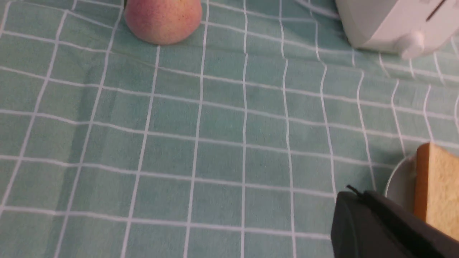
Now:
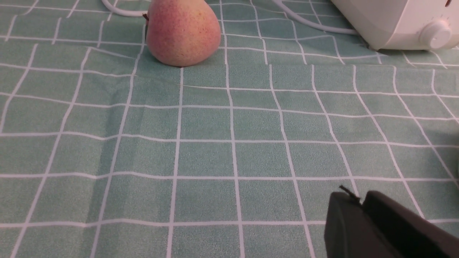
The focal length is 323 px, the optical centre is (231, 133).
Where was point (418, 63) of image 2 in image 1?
[389, 65]
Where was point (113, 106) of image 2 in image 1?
[86, 85]
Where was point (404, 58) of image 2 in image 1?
[378, 57]
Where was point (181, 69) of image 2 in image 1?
[158, 48]
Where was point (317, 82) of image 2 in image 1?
[287, 79]
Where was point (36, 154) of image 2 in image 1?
[10, 136]
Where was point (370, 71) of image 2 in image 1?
[340, 74]
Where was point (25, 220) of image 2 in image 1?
[2, 202]
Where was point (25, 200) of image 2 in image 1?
[1, 185]
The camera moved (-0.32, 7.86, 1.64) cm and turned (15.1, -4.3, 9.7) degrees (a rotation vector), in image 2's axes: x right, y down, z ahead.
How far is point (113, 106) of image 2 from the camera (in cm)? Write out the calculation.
Match in image 1: (86, 85)
Lens distortion: small
Without the rotation = (86, 85) rotated by (-15.1, 4.3, -9.7) degrees = (115, 193)
Disparity in y = 193 − 106 = 87 px
Pixels from centre = 193 − 133 = 60 px
Depth = (focal length × move down − pixels from centre × move ahead) / disparity = (323 × 7.86 − 60 × 1.64) / 87 = (2538.78 − 98.4) / 87 = 2440.38 / 87 = 28.1 cm
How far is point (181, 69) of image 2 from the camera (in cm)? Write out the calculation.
Match in image 1: (158, 48)
Lens distortion: small
Without the rotation = (158, 48) rotated by (-15.1, 4.3, -9.7) degrees = (179, 146)
Disparity in y = 146 − 69 = 77 px
Pixels from centre = 146 − 133 = 13 px
Depth = (focal length × move down − pixels from centre × move ahead) / disparity = (323 × 7.86 − 13 × 1.64) / 77 = (2538.78 − 21.32) / 77 = 2517.46 / 77 = 32.7 cm
